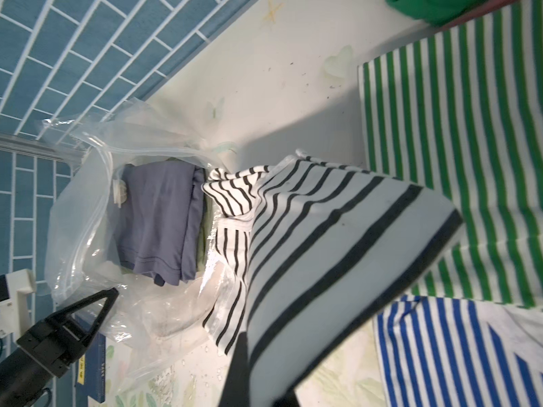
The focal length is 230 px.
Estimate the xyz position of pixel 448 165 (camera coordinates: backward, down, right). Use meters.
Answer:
(-0.200, -0.029, 0.145)

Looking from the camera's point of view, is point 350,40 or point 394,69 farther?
point 350,40

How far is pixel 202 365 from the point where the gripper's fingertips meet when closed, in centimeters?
32.1

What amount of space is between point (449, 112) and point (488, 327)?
160 mm

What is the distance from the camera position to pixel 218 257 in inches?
12.66

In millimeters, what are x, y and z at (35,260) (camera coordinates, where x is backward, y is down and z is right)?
(-538, 136, -604)

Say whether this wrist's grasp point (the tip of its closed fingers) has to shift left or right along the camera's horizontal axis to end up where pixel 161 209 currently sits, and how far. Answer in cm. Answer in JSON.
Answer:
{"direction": "left", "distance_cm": 16.2}

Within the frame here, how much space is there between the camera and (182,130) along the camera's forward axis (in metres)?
0.41

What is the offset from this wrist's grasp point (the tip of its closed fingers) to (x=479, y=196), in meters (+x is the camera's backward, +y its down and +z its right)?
(-0.094, -0.058, 0.165)

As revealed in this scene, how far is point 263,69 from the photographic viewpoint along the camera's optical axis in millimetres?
328

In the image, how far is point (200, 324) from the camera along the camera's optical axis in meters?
0.34

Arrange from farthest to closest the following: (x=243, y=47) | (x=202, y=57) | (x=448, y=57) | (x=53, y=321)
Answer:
(x=202, y=57)
(x=243, y=47)
(x=53, y=321)
(x=448, y=57)

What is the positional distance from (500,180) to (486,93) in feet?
0.21

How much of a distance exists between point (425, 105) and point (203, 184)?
0.27m

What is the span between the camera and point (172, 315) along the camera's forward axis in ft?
1.22

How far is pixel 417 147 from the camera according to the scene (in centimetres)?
21.4

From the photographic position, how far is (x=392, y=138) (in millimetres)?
227

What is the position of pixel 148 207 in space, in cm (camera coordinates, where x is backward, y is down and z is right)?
(-35.0, 0.6, -19.6)

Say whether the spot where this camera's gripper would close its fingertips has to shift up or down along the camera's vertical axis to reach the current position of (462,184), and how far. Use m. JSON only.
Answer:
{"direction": "up", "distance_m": 0.067}

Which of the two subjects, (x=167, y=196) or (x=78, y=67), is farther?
(x=78, y=67)

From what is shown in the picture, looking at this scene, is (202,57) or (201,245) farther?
(202,57)

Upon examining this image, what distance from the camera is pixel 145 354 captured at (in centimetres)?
40.4

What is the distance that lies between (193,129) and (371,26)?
0.28m

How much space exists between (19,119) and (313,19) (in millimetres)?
676

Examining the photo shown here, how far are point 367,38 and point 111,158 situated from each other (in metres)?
0.32

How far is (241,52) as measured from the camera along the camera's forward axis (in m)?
0.35

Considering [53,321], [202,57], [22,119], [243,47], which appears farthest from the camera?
[22,119]
